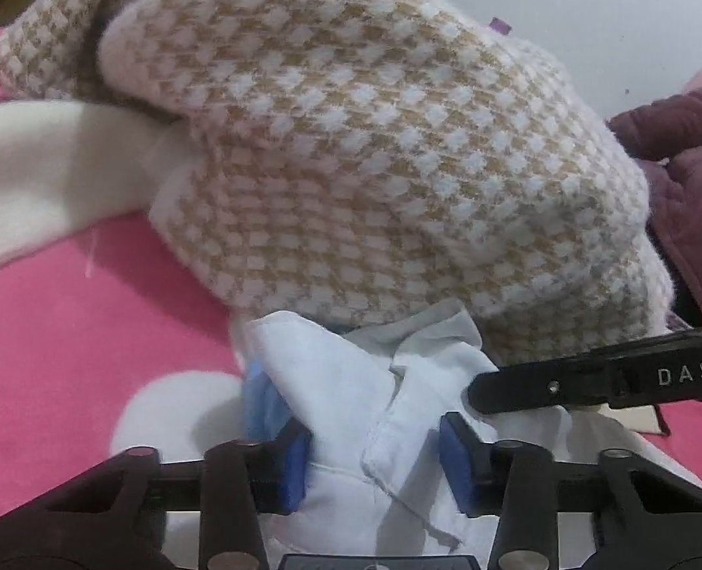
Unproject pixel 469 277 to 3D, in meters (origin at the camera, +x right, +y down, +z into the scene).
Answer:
(0.050, -0.003, 0.203)

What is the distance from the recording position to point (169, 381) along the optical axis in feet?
0.595

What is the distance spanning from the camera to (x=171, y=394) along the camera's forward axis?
17.7 cm

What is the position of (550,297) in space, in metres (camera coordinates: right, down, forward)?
(0.092, 0.005, 0.214)

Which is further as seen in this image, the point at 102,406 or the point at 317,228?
the point at 317,228

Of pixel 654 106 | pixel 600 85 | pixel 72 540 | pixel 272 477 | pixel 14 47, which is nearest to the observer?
pixel 72 540

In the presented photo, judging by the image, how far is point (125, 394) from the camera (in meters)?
0.167

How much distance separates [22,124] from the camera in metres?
0.175

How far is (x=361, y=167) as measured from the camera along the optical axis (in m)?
0.167

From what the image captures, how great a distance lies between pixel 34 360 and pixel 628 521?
0.189 meters

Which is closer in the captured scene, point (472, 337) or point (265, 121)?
point (265, 121)

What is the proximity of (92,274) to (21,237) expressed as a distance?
39 mm

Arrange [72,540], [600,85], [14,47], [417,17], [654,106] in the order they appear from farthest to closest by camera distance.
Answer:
[600,85] → [654,106] → [14,47] → [417,17] → [72,540]

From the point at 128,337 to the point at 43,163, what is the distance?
0.094 m

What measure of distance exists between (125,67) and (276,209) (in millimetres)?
94

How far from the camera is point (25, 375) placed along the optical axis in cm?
14.9

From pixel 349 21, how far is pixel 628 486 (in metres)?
0.158

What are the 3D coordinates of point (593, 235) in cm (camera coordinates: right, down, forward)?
(10.6, -2.3, 19.7)

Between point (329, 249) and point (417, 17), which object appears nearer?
point (417, 17)

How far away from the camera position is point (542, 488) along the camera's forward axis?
0.077m

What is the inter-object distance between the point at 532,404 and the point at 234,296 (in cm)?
13.7

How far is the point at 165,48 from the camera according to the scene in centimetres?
16.1

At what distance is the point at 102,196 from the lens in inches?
8.77
